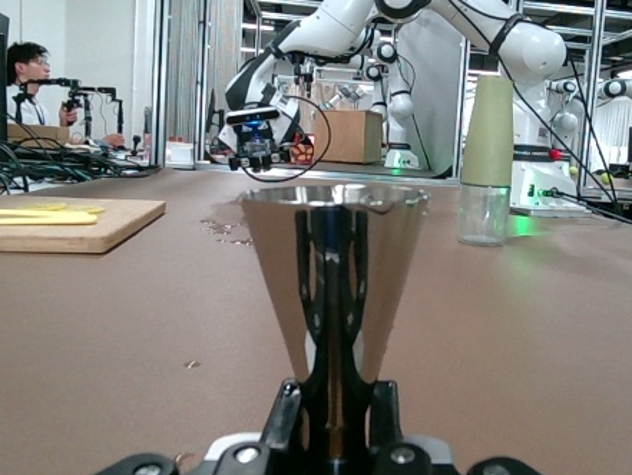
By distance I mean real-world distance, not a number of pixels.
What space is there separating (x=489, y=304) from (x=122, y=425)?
314 millimetres

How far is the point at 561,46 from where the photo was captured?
99.1 cm

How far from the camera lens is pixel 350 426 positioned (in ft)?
0.45

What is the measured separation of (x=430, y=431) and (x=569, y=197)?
3.504ft

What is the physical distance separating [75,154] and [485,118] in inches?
49.23

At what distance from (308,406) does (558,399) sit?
20.6cm

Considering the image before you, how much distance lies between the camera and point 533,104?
118.6 centimetres

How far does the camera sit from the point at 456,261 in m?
0.64

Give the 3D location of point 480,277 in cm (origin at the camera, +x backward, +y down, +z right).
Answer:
(-57.1, 4.2, 17.3)

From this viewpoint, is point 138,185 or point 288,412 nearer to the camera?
point 288,412

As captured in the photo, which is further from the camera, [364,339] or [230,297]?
[230,297]

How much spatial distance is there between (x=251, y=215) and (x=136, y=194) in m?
1.06

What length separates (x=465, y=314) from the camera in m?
0.44

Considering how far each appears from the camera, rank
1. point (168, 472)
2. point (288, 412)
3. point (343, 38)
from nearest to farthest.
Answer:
point (168, 472) < point (288, 412) < point (343, 38)

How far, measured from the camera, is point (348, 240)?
0.396 feet

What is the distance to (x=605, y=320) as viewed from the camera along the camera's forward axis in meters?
0.43

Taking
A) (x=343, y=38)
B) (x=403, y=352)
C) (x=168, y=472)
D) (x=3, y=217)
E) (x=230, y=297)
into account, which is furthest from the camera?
(x=343, y=38)

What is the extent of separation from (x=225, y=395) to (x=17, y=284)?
26.7cm

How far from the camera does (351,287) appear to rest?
12.4 cm

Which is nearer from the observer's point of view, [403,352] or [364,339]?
[364,339]

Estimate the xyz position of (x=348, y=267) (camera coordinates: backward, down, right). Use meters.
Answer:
(-0.122, 0.006, 0.007)

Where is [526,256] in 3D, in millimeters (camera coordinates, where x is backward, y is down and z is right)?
(-689, 24, 269)

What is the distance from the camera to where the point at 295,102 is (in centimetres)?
122.2
